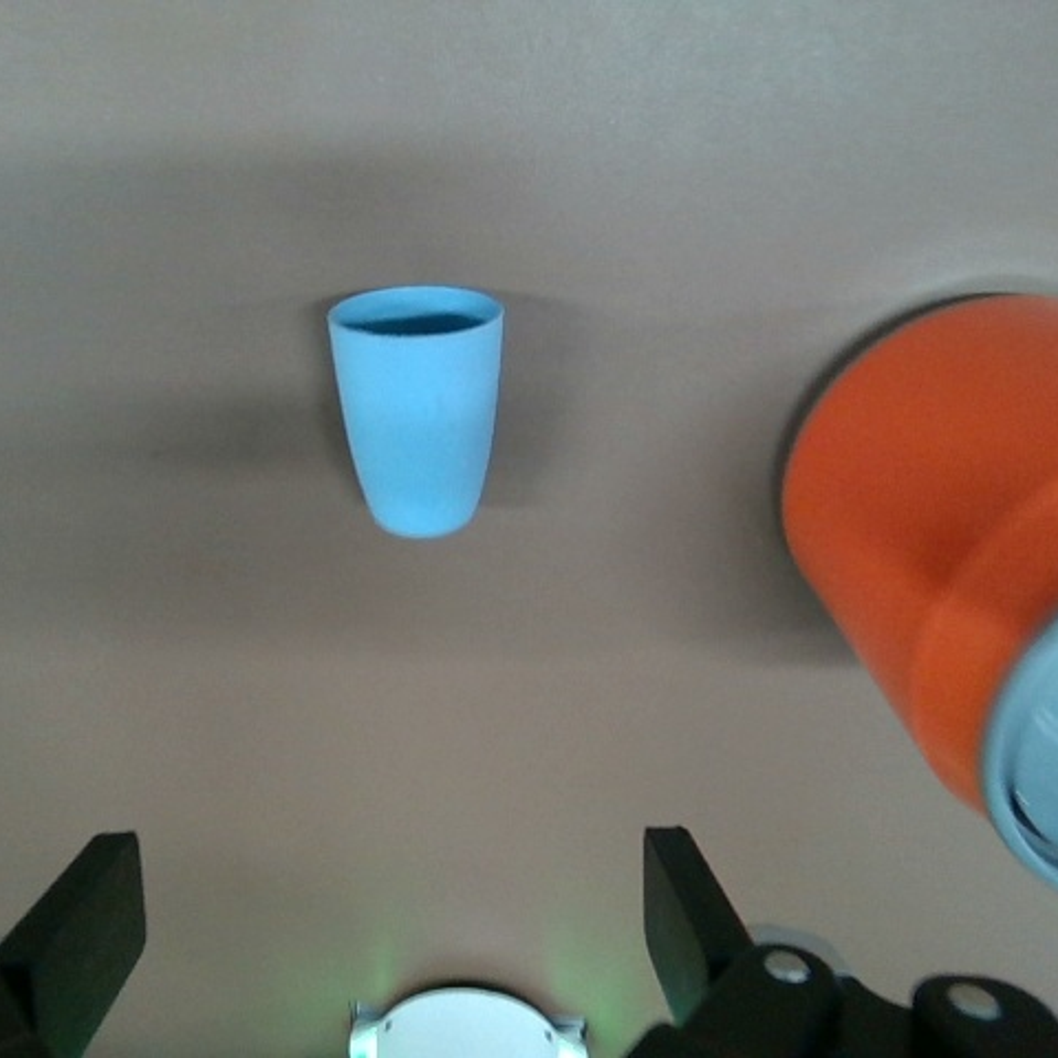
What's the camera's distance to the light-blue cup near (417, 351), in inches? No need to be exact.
Approximately 14 in.
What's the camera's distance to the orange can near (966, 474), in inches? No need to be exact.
Approximately 12 in.
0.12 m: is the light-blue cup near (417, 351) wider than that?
No.
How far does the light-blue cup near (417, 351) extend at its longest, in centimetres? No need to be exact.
Approximately 12 cm.
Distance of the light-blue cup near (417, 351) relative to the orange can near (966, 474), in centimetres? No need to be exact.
Approximately 21 cm.
